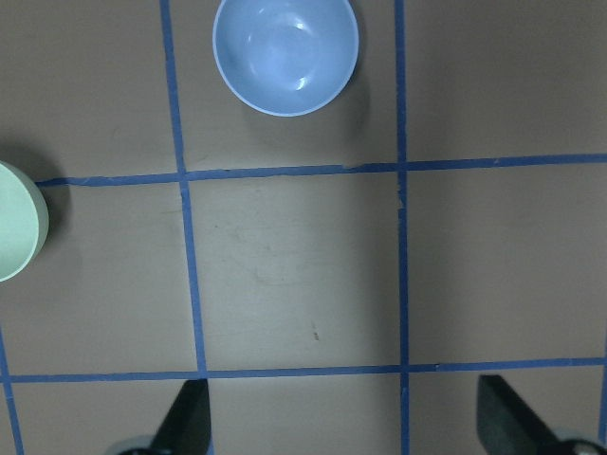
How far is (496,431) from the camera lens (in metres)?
0.130

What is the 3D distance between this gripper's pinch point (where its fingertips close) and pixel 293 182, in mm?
345

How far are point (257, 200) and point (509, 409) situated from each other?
39.4 centimetres

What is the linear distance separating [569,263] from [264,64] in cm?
40.2

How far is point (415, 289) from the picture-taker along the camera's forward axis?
1.662ft

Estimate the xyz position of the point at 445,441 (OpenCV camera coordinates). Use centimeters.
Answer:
(17.2, 26.2, 54.2)

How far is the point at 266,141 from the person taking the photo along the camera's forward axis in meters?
0.479

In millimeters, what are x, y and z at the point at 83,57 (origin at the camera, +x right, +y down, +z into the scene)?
(-236, -183, 465)

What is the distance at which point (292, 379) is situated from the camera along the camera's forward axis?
0.530m

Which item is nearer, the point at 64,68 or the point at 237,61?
the point at 237,61

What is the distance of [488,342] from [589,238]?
162 millimetres

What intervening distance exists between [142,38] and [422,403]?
1.711 feet

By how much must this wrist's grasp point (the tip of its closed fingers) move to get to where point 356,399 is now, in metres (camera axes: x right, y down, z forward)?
(0.048, 0.149, 0.373)

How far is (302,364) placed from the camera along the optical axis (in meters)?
0.526

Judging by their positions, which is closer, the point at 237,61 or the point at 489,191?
the point at 237,61

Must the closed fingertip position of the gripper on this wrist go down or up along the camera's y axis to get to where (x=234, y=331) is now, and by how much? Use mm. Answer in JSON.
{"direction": "down", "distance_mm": 63}

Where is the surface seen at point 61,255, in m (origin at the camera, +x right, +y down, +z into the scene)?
(-0.282, 0.030, 0.506)

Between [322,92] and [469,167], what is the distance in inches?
7.16

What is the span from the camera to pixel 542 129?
1.546 feet

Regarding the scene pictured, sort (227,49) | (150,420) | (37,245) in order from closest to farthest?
(227,49), (37,245), (150,420)

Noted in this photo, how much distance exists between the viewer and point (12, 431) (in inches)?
21.60

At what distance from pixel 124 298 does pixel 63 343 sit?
0.322ft

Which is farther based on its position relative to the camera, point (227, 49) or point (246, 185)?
point (246, 185)

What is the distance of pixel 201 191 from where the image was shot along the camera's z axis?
0.490 metres

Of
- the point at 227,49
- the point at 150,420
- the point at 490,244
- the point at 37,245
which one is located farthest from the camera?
the point at 150,420

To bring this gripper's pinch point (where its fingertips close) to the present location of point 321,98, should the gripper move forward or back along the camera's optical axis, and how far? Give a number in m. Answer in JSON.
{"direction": "forward", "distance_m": 0.266}

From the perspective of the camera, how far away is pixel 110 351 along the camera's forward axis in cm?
52.7
